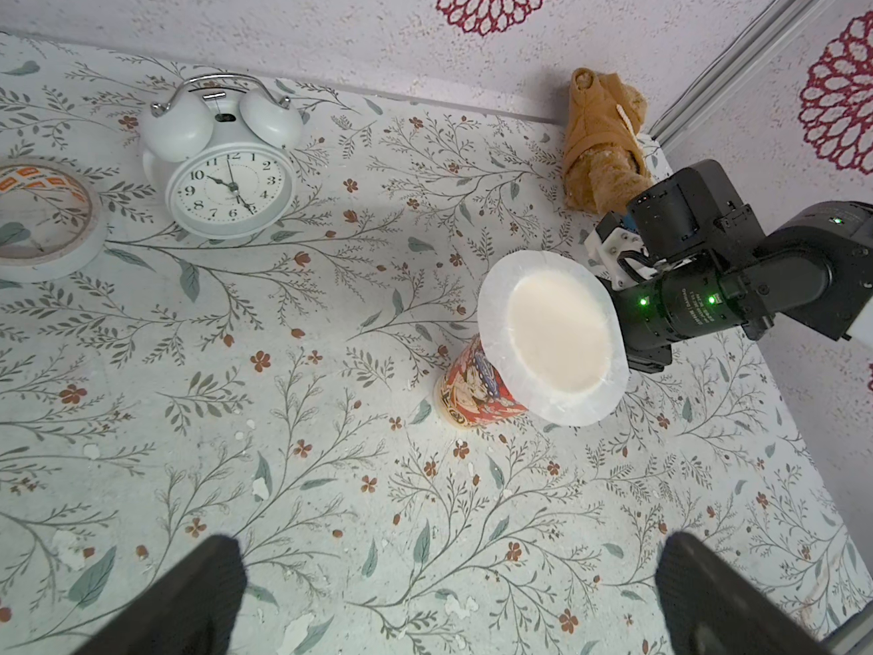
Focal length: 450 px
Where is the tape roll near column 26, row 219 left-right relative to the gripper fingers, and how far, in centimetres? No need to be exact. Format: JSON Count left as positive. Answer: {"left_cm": 34}
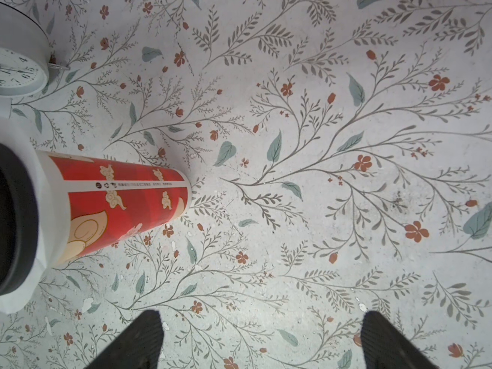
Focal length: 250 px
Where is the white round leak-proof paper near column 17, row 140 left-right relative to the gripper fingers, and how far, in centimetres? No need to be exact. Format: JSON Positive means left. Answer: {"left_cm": 15}
